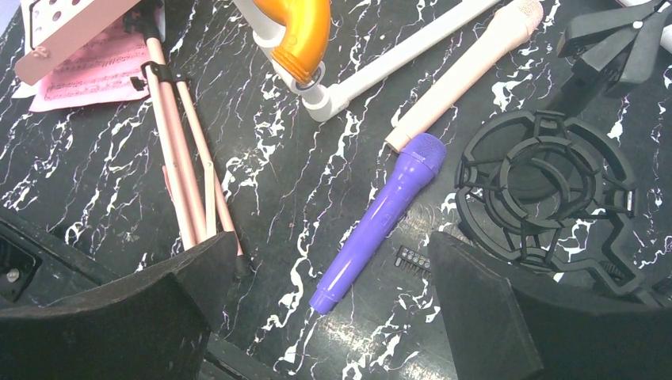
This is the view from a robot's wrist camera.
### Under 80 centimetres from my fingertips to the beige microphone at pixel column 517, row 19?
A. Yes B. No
A

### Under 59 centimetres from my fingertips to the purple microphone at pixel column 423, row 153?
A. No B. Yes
B

